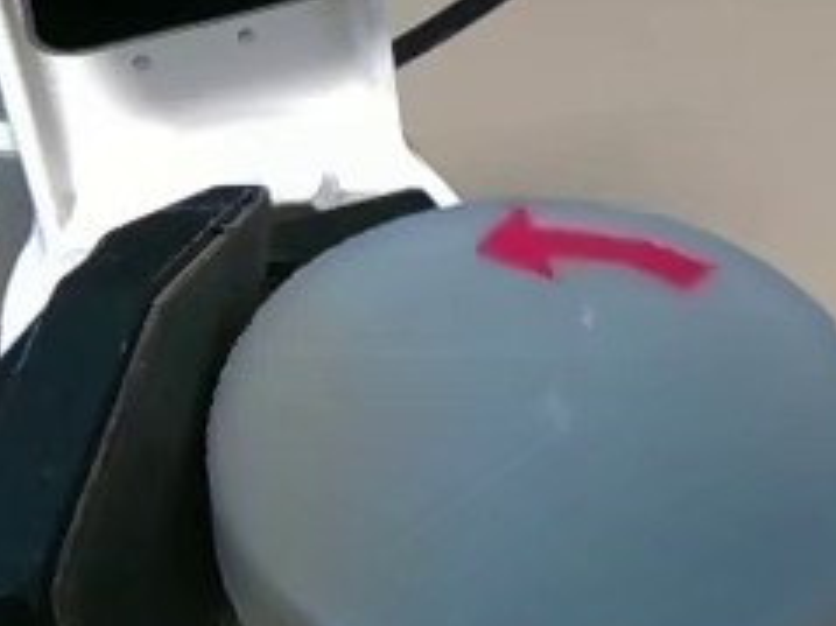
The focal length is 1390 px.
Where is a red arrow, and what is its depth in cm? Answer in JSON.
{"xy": [522, 243], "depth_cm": 11.5}
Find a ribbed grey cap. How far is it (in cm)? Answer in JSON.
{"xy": [554, 470], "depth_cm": 9.5}
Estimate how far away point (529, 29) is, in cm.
50.9
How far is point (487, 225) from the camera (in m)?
0.116
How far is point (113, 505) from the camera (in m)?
0.085
